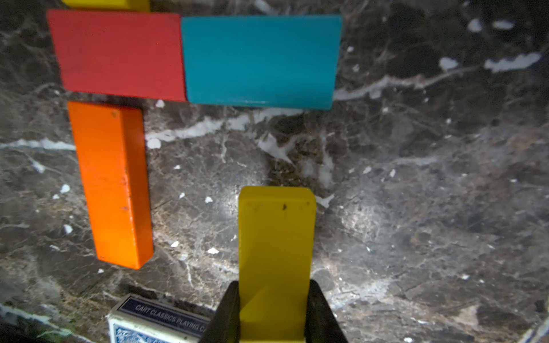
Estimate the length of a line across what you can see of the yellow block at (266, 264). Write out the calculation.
Physical size ≈ 2.9 cm
Opposite edges: (239, 264), (310, 264)
Size in pixels = 310 - 239 = 71 px
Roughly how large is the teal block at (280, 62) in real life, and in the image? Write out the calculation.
Physical size ≈ 5.9 cm
Opposite edges: (184, 62), (336, 62)
Size in pixels = 336 - 184 = 152 px
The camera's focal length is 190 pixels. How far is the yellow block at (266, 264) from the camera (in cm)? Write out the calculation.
Distance from the camera = focal length × physical size / size in pixels = 190 × 2.9 / 71 = 7.8 cm
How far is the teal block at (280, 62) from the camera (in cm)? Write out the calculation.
Distance from the camera = focal length × physical size / size in pixels = 190 × 5.9 / 152 = 7.4 cm
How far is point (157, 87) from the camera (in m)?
0.082
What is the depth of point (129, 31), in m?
0.077
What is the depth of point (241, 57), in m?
0.074
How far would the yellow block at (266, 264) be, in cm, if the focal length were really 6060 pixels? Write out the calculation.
Distance from the camera = focal length × physical size / size in pixels = 6060 × 2.9 / 71 = 247.5 cm
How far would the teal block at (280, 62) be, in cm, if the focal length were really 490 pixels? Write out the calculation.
Distance from the camera = focal length × physical size / size in pixels = 490 × 5.9 / 152 = 19.0 cm
